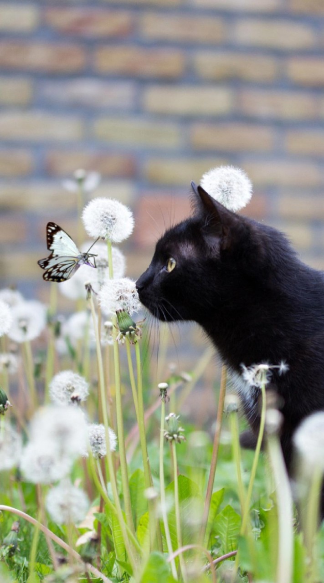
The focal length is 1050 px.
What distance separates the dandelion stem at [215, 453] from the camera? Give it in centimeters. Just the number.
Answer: 104.7
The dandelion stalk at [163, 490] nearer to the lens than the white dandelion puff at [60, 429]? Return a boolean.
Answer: false
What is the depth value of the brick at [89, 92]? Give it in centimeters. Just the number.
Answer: 207.6
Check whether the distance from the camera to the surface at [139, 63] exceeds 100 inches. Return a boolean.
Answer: false
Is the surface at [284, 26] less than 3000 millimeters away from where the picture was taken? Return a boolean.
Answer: true
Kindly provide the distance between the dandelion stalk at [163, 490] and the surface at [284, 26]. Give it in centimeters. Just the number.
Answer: 139.0
